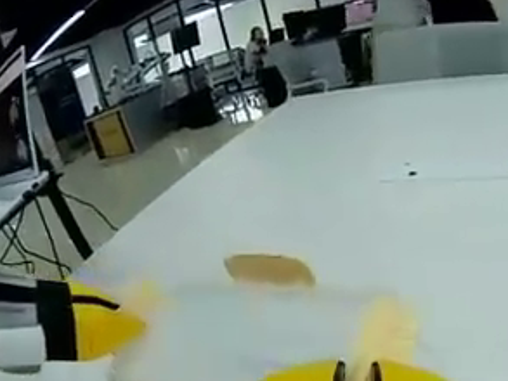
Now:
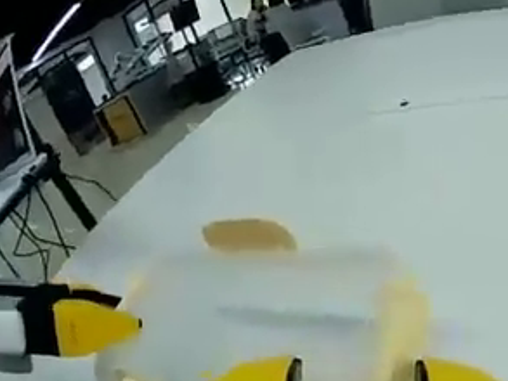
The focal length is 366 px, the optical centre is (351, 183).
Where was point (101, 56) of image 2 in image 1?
[97, 66]
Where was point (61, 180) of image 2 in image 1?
[57, 198]
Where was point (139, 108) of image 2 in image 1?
[130, 125]
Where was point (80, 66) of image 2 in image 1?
[76, 73]
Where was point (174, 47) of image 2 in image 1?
[170, 68]
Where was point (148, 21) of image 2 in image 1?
[147, 38]
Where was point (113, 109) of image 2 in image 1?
[104, 123]
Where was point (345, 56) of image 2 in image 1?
[350, 109]
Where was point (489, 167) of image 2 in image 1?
[494, 246]
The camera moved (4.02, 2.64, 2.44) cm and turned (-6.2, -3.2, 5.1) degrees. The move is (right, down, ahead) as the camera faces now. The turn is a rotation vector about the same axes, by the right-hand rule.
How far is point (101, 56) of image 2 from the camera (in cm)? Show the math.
Same point in image 1: (97, 66)
Lens distortion: too large to triangulate
Estimated depth ~ 469.4 cm
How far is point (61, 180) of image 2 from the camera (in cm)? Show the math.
Same point in image 1: (57, 198)
Lens distortion: too large to triangulate
Estimated depth ~ 64.3 cm
